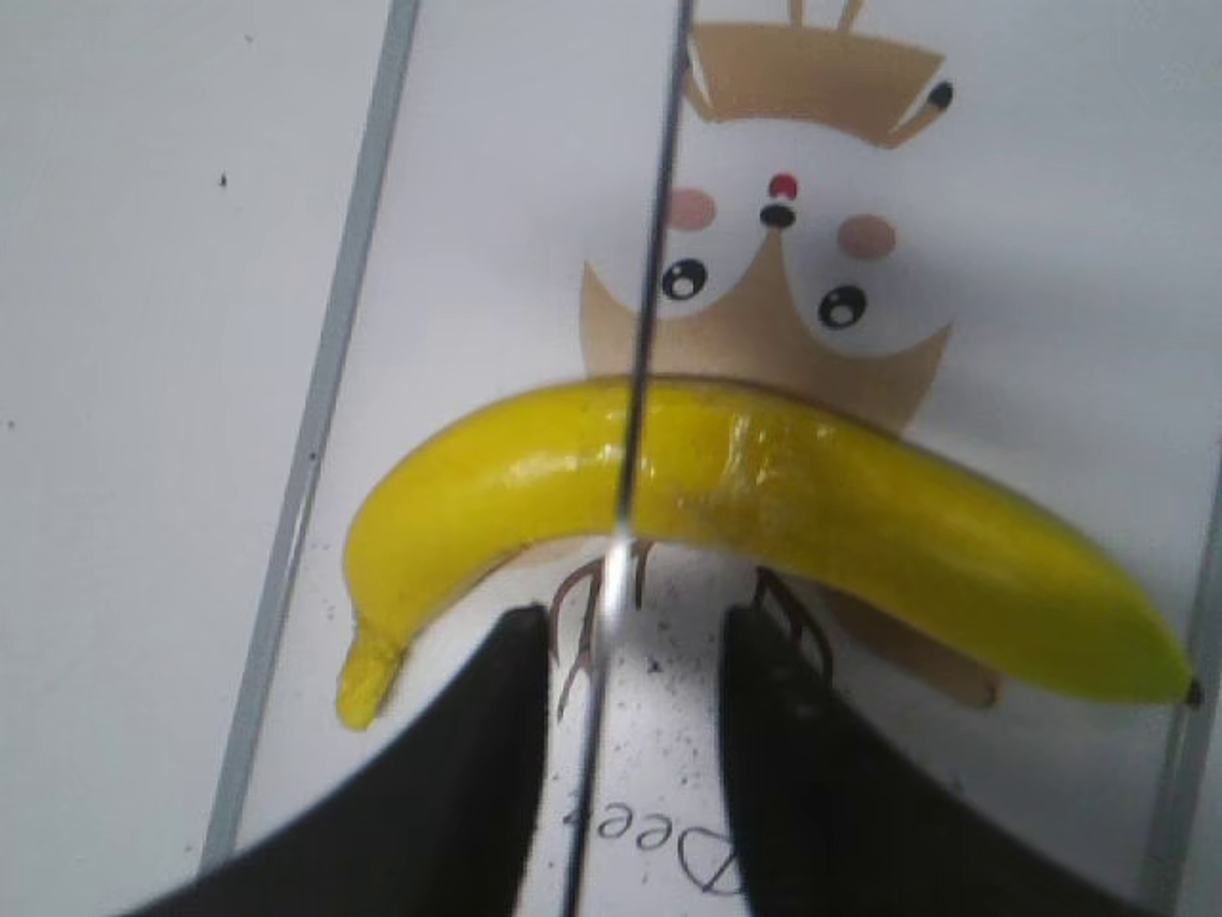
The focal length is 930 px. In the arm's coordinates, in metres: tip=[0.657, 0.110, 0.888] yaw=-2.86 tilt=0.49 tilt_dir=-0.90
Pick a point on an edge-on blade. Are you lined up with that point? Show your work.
Edge-on blade: pixel (661, 230)
Where the gripper would land: (712, 609)
Gap right in the image ~ -0.012 m
Gap up in the image ~ 0.091 m
Image right, in the arm's axes = (cos(yaw), sin(yaw)) = (cos(-2.86), sin(-2.86)) = (-0.961, -0.278)
Image up, in the arm's axes = (-sin(yaw), cos(yaw)) = (0.278, -0.961)
Move = gap right * image right + gap up * image up = -0.012 * (-0.961, -0.278) + 0.091 * (0.278, -0.961) = (0.037, -0.084) m
Target = tip + move = (0.657, 0.110) + (0.037, -0.084) = (0.694, 0.026) m
Distance to move = sqrt(0.037**2 + (-0.084)**2) = 0.092 m
Lined up (within 0.02 m)? 0.092 >= 0.02, so no
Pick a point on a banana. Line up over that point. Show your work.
Banana: pixel (764, 499)
Where the gripper would land: (712, 609)
Gap right in the image ~ 0.014 m
Gap up in the image ~ 0.025 m
Image right, in the arm's axes = (cos(yaw), sin(yaw)) = (cos(-2.86), sin(-2.86)) = (-0.961, -0.278)
Image up, in the arm's axes = (-sin(yaw), cos(yaw)) = (0.278, -0.961)
Move = gap right * image right + gap up * image up = 0.014 * (-0.961, -0.278) + 0.025 * (0.278, -0.961) = (-0.007, -0.028) m
Target = tip + move = (0.657, 0.110) + (-0.007, -0.028) = (0.650, 0.082) m
Distance to move = sqrt((-0.007)**2 + (-0.028)**2) = 0.029 m
Lined up before the move (within 0.02 m)? 0.029 >= 0.02, so no
